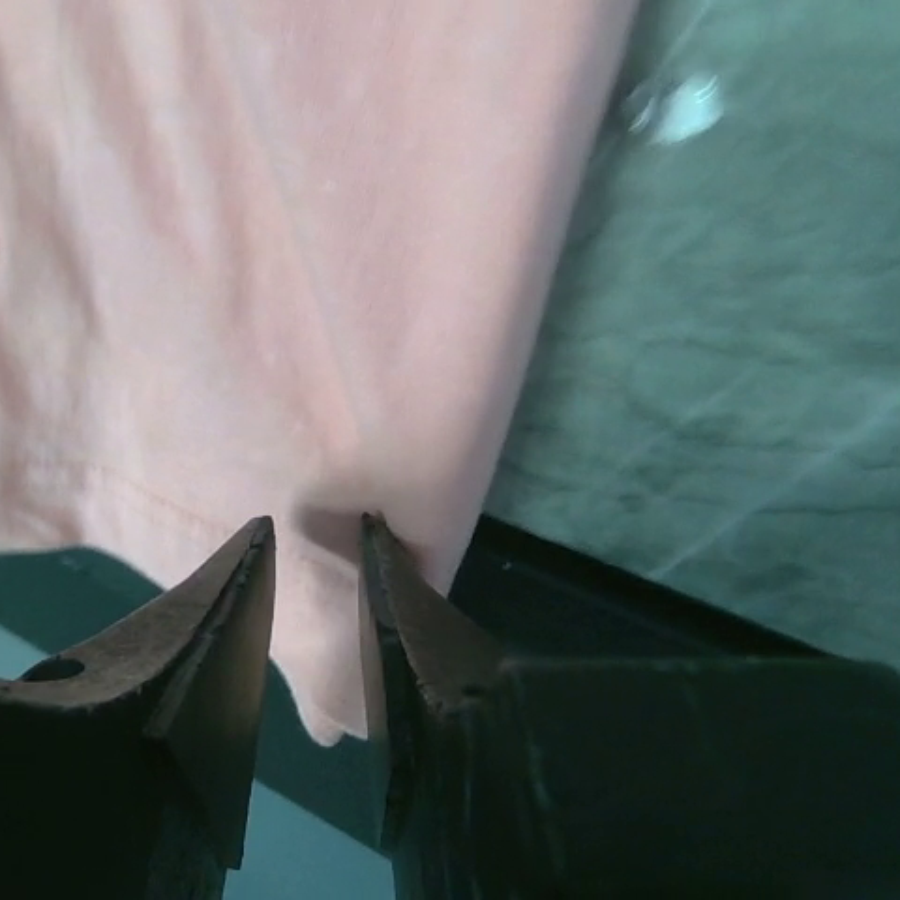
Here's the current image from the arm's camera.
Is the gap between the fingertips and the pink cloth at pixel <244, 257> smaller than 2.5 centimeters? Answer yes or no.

No

